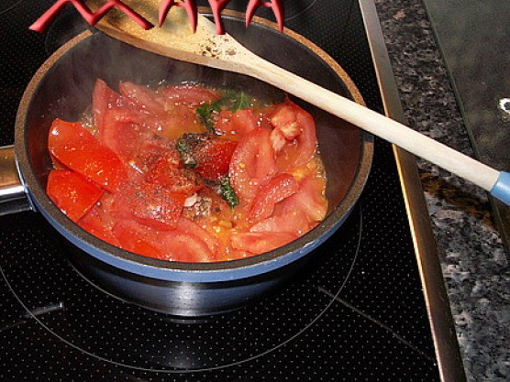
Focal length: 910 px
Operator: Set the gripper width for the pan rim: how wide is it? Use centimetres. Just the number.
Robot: 16.8
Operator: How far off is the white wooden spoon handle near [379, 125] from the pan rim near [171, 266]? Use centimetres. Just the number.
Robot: 13.6
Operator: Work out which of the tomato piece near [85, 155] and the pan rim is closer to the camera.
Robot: pan rim
